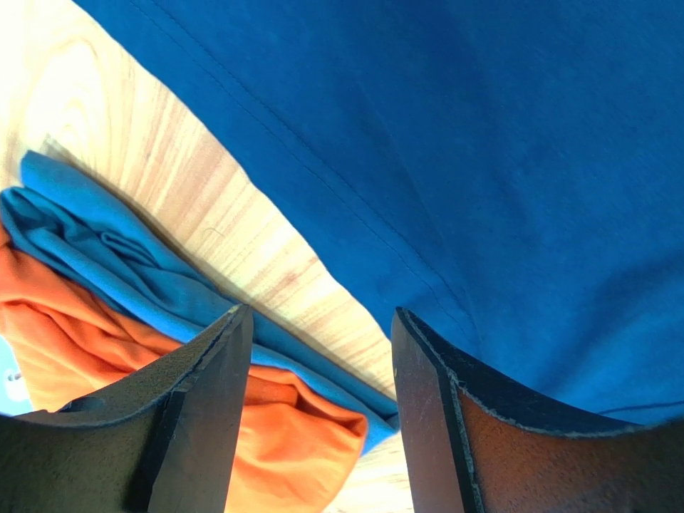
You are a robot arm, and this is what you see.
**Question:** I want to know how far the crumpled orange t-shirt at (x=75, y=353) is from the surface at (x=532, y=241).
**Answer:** About 20.4 cm.

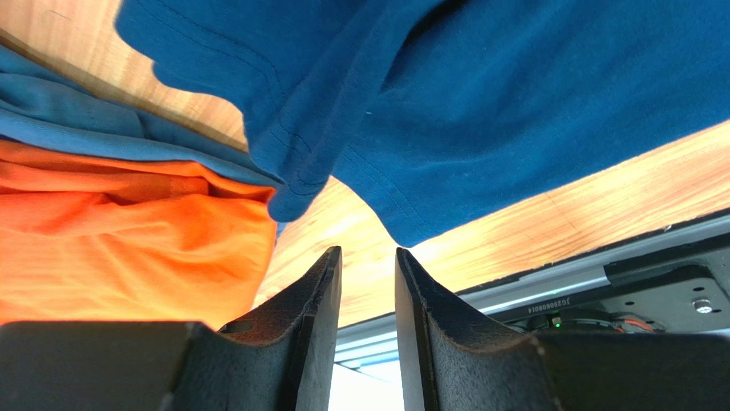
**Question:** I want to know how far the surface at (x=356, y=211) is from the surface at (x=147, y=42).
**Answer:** About 13.8 cm.

